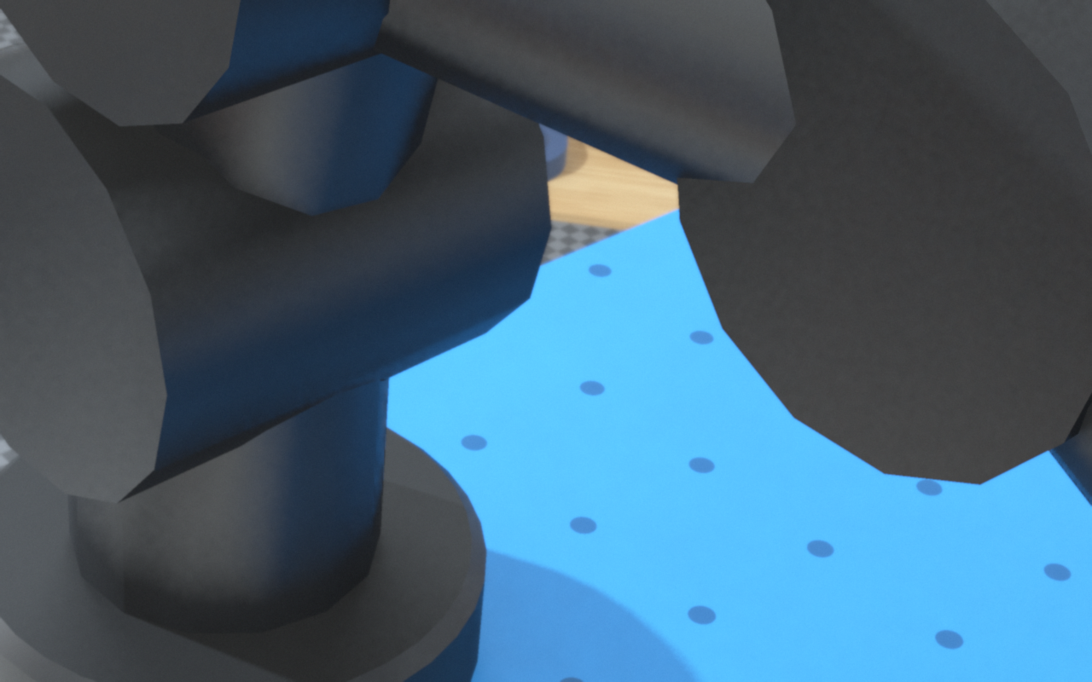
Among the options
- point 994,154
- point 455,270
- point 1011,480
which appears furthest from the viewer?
point 1011,480

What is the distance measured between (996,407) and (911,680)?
0.223m

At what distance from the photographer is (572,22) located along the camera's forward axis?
420 mm

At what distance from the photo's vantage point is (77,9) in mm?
444

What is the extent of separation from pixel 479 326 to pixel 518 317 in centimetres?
19.0

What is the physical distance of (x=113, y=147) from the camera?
1.529 ft

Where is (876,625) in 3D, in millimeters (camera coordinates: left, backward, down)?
(-88, -630, 76)

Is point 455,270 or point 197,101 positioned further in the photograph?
point 455,270

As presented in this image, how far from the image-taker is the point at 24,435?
524mm

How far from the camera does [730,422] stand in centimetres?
70.1

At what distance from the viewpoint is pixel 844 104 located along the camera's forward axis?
40.6 centimetres

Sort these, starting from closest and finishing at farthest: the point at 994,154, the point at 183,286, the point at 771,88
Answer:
the point at 994,154
the point at 771,88
the point at 183,286

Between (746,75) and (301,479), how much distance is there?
169 millimetres

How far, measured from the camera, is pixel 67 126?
0.465m

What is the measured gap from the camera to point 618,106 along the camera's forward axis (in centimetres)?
42.9

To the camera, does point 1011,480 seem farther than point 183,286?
Yes

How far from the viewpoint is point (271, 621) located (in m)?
0.554

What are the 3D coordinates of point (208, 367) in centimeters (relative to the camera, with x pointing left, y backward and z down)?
(6.8, -47.6, 0.5)

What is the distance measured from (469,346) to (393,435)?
0.104m

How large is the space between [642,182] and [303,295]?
1821 mm

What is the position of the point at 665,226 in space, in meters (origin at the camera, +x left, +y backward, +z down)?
(-0.040, -0.790, -0.038)

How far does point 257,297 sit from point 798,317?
0.378 ft

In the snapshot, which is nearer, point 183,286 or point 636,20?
point 636,20
